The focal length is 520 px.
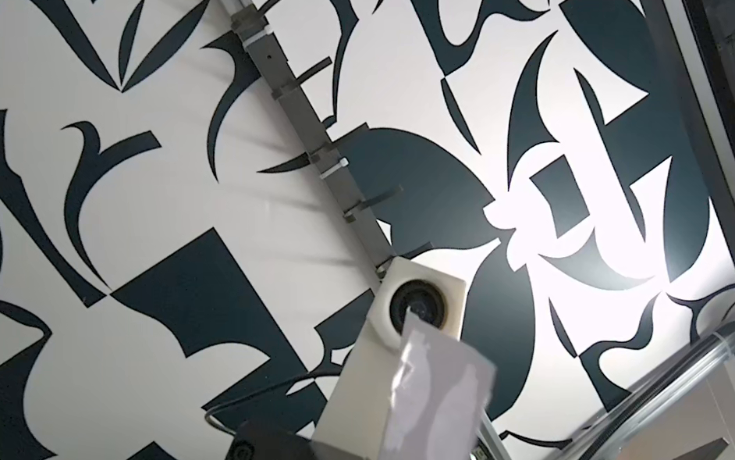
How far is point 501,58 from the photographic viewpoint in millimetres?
687

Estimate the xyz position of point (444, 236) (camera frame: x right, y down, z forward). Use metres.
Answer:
(0.105, 0.009, 0.690)

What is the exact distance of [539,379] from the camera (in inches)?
29.28

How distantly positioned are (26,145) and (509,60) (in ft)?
1.88

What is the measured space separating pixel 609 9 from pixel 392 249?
0.43 m

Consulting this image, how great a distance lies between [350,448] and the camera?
6.82 inches

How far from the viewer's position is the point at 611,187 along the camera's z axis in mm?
736

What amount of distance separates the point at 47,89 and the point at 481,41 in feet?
1.65

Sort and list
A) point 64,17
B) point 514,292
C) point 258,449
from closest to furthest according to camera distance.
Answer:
point 258,449 → point 64,17 → point 514,292

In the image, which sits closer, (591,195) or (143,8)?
(143,8)

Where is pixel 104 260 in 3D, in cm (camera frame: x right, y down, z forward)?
(-29.5, 3.4, 60.5)

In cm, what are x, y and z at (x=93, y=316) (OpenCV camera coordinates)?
(-31.0, 9.4, 60.8)

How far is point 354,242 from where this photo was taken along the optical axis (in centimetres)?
66.9

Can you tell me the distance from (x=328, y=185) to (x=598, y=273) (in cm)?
41.4

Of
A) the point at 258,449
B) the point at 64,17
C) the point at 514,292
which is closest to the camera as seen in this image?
the point at 258,449

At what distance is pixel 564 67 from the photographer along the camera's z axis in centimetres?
70.6

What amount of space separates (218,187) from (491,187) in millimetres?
349

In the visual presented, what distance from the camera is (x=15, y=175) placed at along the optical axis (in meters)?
0.58

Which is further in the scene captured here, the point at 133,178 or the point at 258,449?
the point at 133,178

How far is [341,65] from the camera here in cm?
64.5

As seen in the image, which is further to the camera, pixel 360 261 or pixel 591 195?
pixel 591 195

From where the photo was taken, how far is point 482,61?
0.68 metres

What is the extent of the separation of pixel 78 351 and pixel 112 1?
0.36 m
